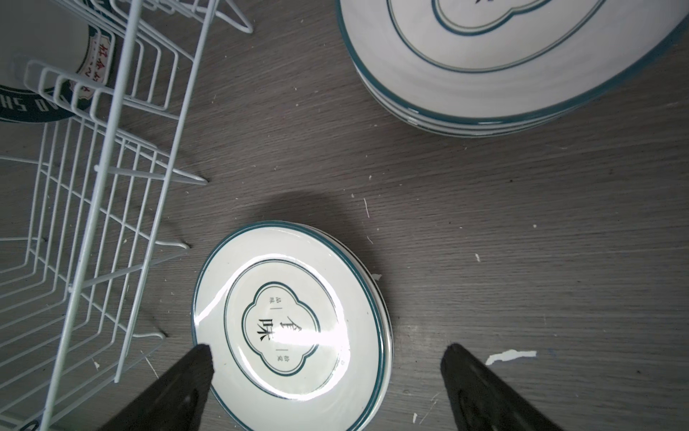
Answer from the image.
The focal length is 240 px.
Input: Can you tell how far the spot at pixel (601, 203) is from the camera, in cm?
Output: The spot at pixel (601, 203) appears at a camera distance of 16.0 centimetres.
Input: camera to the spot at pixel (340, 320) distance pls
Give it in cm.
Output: The spot at pixel (340, 320) lies at roughly 18.3 centimetres from the camera.
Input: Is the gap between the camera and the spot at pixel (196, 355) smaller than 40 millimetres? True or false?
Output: false
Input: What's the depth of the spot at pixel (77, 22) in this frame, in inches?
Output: Looking through the camera, the spot at pixel (77, 22) is about 10.4 inches away.
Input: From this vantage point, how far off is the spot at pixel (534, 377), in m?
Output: From the viewpoint of this photo, the spot at pixel (534, 377) is 0.174 metres away.
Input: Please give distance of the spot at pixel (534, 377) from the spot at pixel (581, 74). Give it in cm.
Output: distance from the spot at pixel (534, 377) to the spot at pixel (581, 74) is roughly 18.6 centimetres
